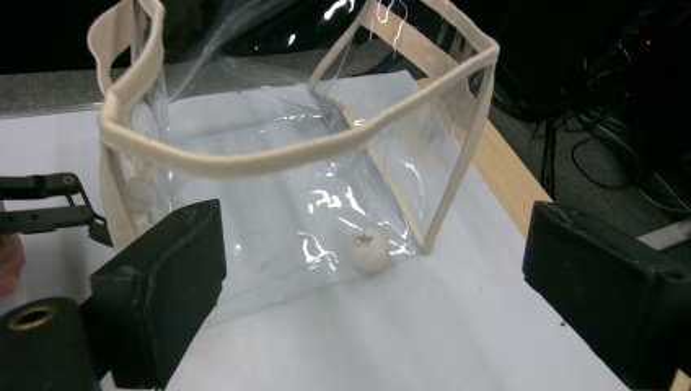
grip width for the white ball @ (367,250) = 4 centimetres.
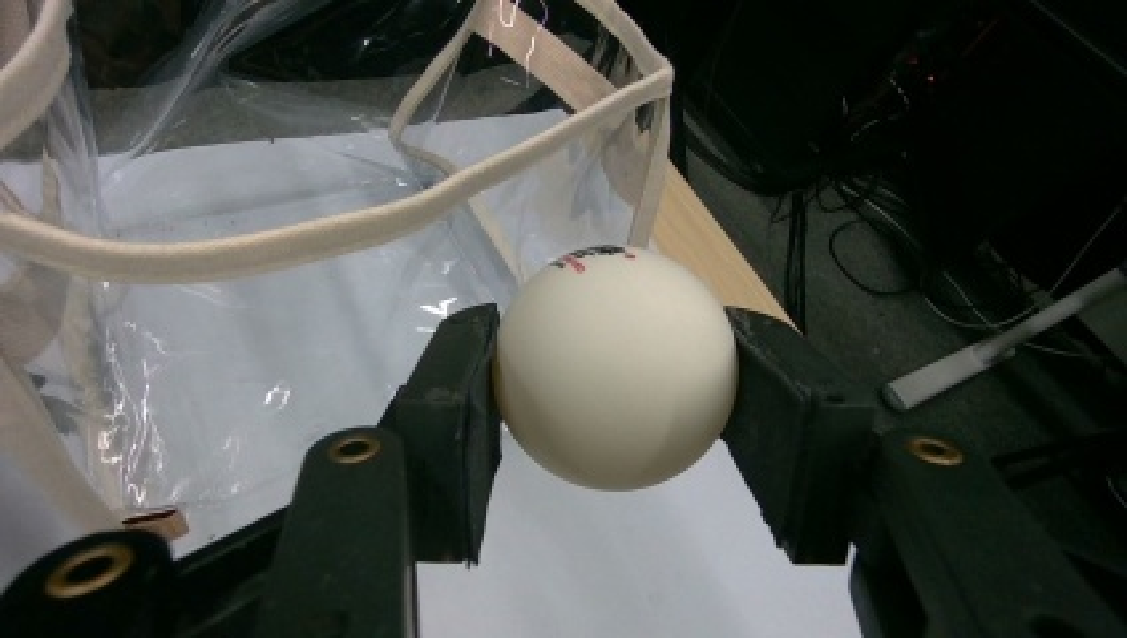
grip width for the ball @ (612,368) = 4 centimetres.
